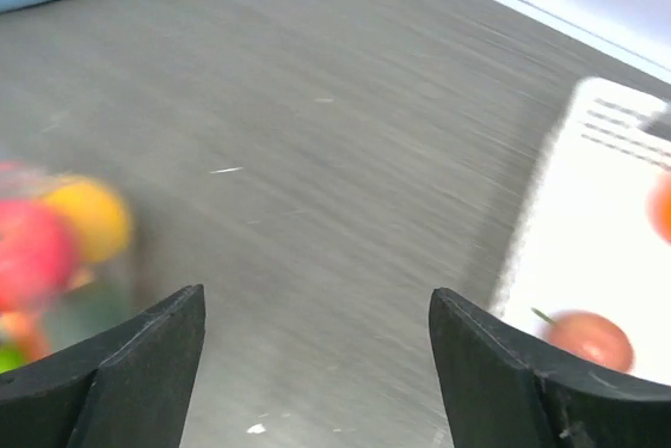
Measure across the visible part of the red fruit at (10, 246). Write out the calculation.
Actual span ~ 7.2 cm
Endpoints: (5, 201), (17, 309)
Span in pixels = sqrt((17 - 5)**2 + (309 - 201)**2) = 109 px
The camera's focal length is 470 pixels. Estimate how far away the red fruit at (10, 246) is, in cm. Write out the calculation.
Distance from the camera = focal length * actual span / span in pixels = 470 * 7.2 / 109 = 31.0 cm
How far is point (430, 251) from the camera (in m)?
0.438
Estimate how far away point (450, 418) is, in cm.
12.4
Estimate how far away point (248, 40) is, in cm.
50.4
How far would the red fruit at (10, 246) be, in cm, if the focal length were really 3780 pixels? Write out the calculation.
Distance from the camera = focal length * actual span / span in pixels = 3780 * 7.2 / 109 = 249.7 cm
